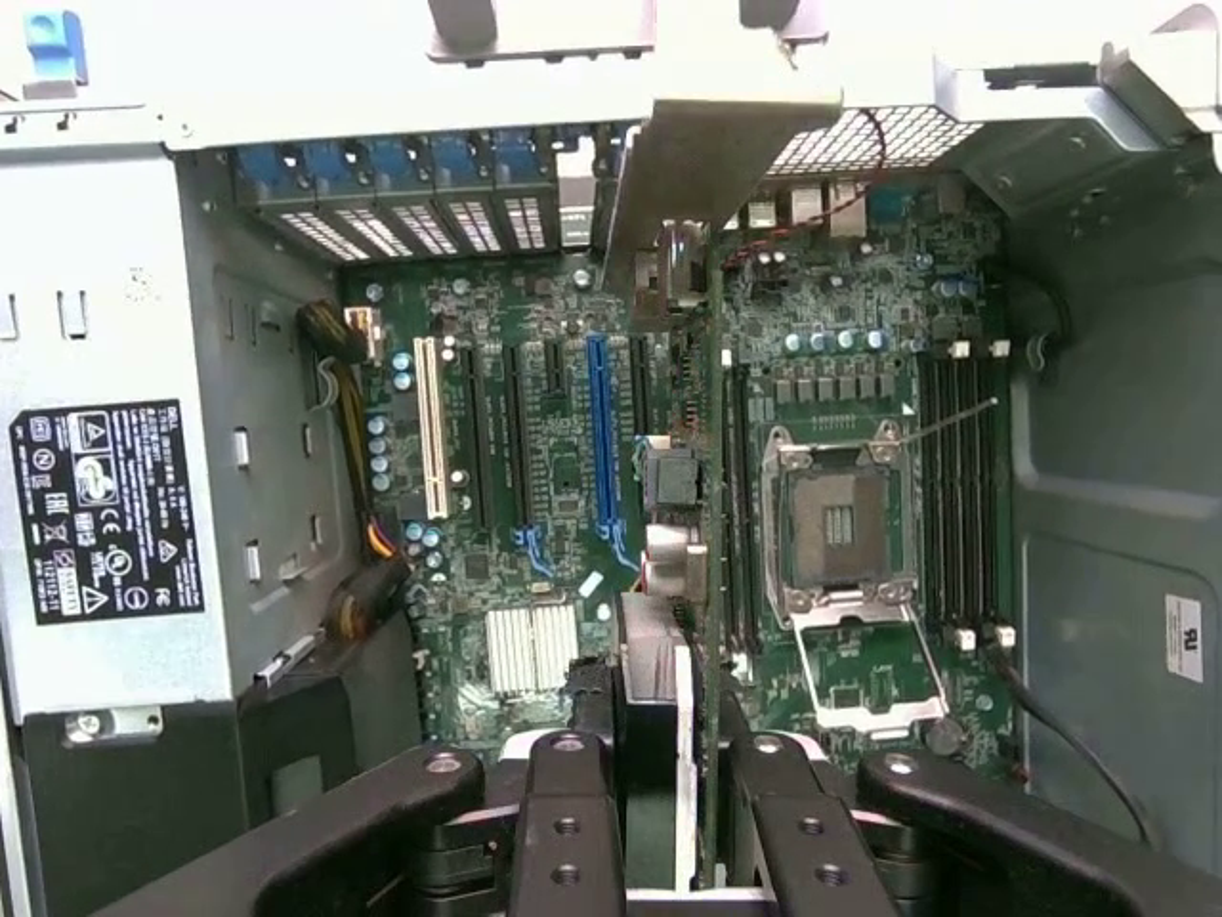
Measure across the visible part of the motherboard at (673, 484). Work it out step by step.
Physical size ≈ 31.8 cm
Edges: (372, 489), (1008, 479)
Apparent size = √((1008 - 372)² + (489 - 479)²) = 636 px
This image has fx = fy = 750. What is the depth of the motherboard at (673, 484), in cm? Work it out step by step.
Distance = focal length × physical size / apparent size = 750 × 31.8 / 636 = 37.5 cm
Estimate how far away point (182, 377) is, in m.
0.221
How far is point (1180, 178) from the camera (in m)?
0.253
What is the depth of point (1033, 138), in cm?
27.3
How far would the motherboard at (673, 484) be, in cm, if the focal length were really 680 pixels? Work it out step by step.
Distance = focal length × physical size / apparent size = 680 × 31.8 / 636 = 34.0 cm
